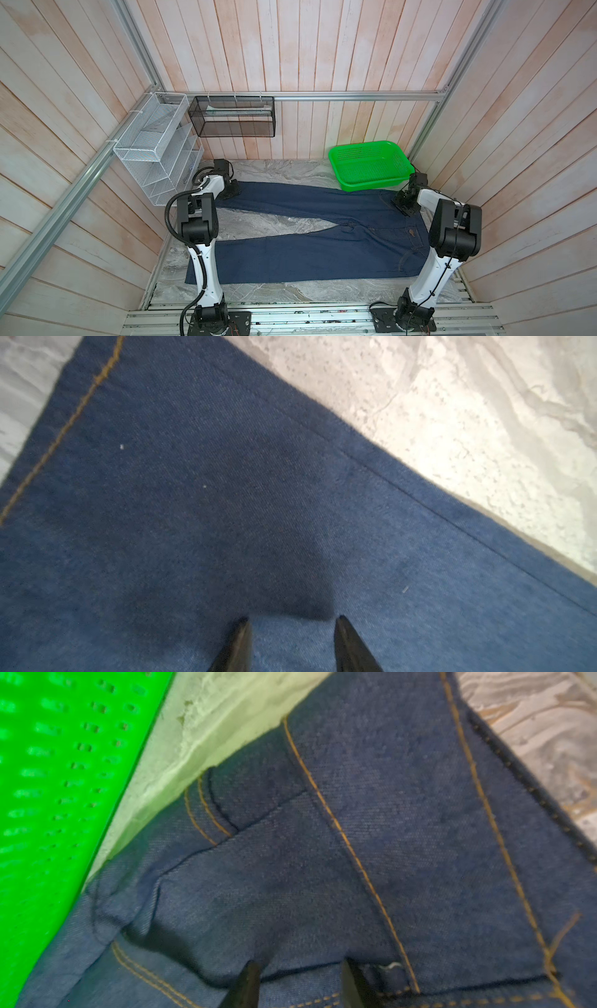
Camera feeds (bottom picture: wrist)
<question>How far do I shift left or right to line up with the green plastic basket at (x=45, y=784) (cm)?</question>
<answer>Roughly 9.1 centimeters left.</answer>
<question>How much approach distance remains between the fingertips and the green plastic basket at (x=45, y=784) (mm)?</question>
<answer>21 millimeters or so.</answer>
